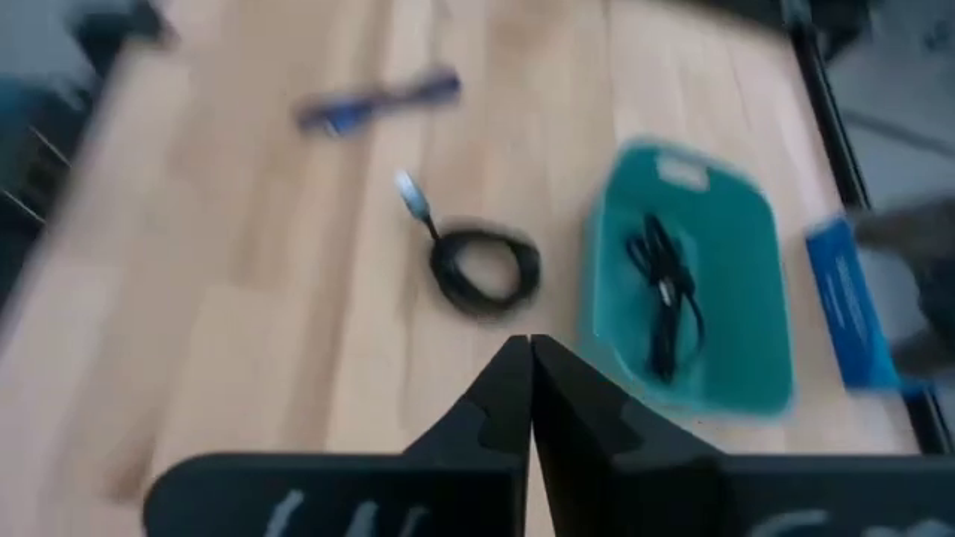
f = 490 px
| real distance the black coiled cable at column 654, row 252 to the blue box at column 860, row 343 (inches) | 9 |
